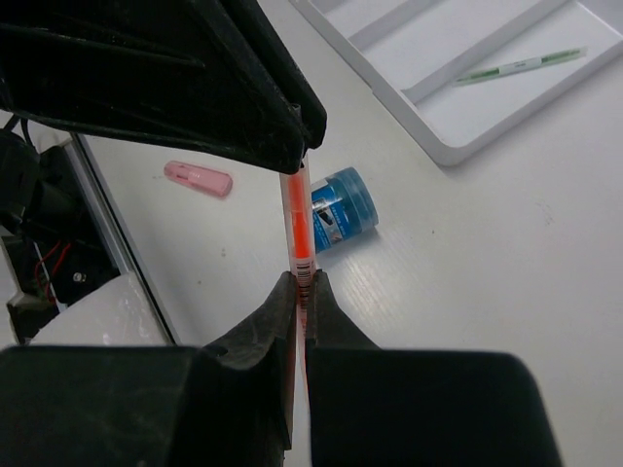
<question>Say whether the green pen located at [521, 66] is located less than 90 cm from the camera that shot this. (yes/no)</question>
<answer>yes</answer>
